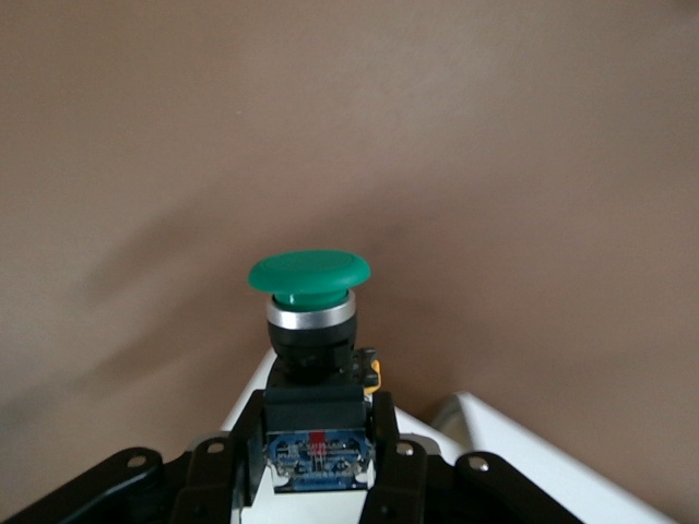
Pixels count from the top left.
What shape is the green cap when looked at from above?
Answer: Round
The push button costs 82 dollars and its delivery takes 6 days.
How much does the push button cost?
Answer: The push button costs 82 dollars.
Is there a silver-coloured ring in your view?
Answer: Yes, there is.
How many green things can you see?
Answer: Just one.
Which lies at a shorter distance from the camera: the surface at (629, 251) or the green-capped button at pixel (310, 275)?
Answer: green-capped button at pixel (310, 275)
